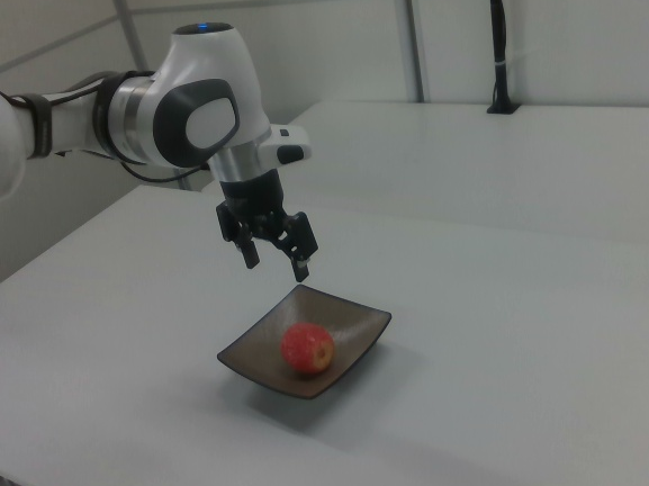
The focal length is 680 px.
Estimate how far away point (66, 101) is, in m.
0.73
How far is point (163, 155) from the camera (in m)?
0.72
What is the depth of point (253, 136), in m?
0.82
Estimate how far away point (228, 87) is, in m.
0.76
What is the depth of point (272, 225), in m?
0.89
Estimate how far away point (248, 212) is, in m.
0.86
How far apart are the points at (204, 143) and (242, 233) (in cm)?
21.5
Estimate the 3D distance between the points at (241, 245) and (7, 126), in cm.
42.7
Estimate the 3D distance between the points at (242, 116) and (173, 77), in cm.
9.7
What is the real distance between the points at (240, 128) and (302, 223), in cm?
14.8
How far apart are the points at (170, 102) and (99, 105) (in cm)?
9.9
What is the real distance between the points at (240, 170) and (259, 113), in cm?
7.2
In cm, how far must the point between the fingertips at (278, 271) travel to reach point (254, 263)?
4.4
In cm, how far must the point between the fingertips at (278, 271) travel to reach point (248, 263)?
4.7
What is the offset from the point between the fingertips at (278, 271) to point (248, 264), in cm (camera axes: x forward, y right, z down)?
1.3, -4.5, -0.9
